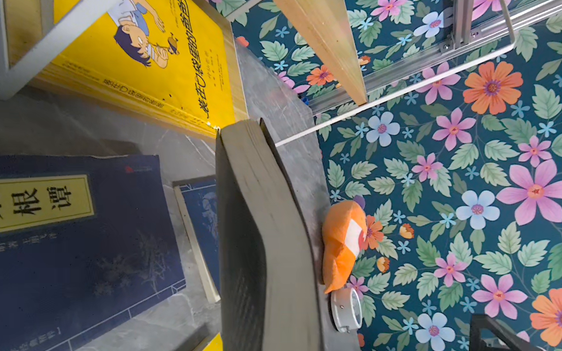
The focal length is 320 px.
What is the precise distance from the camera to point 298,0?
8.37 inches

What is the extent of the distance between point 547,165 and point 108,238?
2.764ft

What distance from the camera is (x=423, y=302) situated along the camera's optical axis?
759mm

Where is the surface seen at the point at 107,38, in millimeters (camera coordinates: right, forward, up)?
(-141, 274, 103)

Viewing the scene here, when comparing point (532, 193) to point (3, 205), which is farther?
point (532, 193)

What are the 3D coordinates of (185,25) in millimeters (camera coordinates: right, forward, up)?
(-106, 375, 155)

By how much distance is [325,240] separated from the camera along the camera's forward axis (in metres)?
0.694

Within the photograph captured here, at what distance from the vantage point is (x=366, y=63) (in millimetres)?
826

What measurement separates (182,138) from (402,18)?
0.553 meters

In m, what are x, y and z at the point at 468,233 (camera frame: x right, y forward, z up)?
(0.451, 0.733, -0.133)

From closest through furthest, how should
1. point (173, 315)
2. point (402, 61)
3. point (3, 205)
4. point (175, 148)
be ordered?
1. point (3, 205)
2. point (173, 315)
3. point (175, 148)
4. point (402, 61)

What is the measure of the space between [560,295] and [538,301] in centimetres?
4.2

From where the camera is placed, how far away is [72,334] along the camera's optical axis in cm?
21.9

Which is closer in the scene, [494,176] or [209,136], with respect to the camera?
[209,136]

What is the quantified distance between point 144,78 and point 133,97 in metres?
0.022

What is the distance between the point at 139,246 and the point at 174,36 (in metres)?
0.209

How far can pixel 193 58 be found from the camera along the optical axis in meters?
0.375

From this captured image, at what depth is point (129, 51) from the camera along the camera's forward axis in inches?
11.50

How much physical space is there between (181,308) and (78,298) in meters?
0.109

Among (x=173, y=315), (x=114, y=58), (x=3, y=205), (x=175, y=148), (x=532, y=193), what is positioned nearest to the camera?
(x=3, y=205)

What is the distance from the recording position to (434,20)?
2.363 feet

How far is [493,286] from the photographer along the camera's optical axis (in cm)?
69.2

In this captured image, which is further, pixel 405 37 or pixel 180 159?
pixel 405 37
